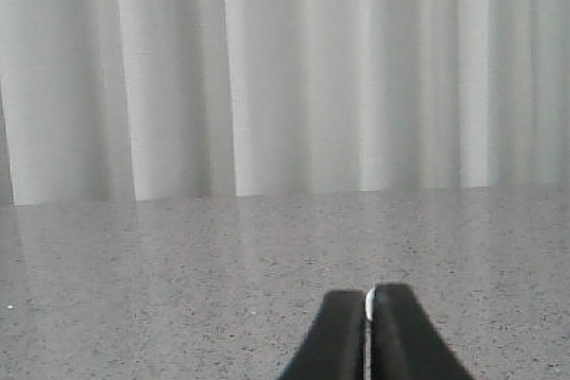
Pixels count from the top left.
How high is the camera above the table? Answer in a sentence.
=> It's 20.8 centimeters up.
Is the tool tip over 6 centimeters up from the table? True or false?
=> True.
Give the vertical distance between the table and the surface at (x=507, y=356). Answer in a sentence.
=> Its height is 0.0 centimeters.
